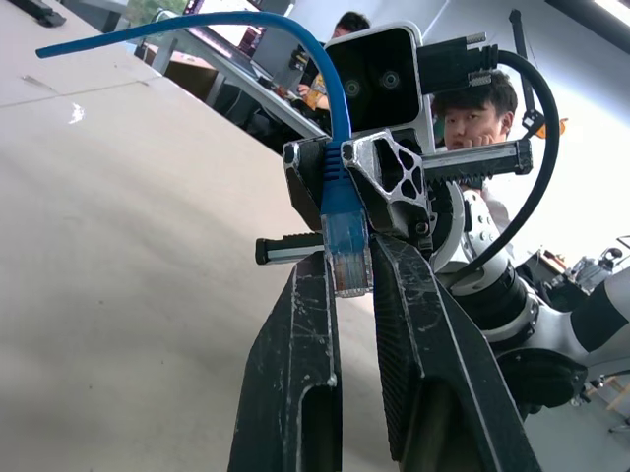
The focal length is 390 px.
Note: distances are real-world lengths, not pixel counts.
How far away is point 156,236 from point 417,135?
7.72 inches

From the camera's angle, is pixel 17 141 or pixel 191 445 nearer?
pixel 191 445

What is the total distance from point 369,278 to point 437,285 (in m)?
0.02

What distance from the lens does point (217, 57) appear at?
4.186 feet

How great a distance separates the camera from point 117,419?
0.16 meters

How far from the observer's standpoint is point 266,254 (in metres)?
0.16

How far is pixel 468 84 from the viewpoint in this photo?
0.557 ft

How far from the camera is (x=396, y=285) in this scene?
72 millimetres

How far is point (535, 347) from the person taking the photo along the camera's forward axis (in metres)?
0.28

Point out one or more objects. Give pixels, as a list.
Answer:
- person (472, 109)

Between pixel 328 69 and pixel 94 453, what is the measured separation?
0.533 feet

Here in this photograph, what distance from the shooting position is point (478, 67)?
0.542 ft

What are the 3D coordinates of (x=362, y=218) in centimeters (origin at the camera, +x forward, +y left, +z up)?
(9.5, -1.2, 0.4)

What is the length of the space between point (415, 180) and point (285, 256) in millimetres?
63

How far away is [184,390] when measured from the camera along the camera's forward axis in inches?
7.58

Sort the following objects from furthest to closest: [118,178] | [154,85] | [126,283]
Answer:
[154,85]
[118,178]
[126,283]

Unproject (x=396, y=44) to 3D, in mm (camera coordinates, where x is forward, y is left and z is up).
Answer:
(168, -35, 83)
